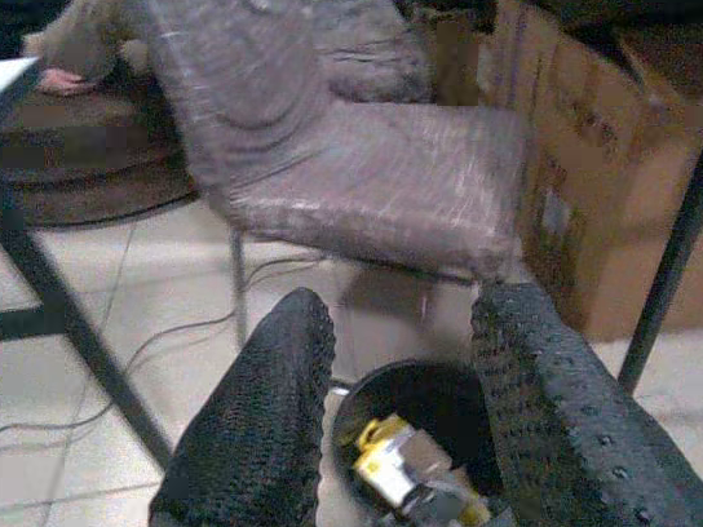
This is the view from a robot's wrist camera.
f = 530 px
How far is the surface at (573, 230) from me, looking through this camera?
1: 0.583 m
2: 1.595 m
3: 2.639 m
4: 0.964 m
4
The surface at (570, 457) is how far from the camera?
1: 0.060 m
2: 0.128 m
1
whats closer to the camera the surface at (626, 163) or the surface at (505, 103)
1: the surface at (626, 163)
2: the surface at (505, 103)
1
